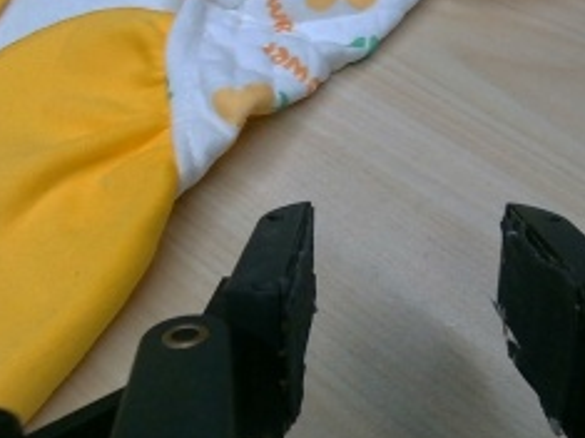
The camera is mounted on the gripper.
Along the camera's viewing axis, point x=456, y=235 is 136 mm out.
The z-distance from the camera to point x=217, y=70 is 154 mm.
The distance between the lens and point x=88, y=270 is 130 mm.
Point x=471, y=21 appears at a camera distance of 176 mm.
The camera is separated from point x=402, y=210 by 141 mm.
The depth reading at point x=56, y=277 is 132 mm.
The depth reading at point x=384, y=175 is 147 mm.
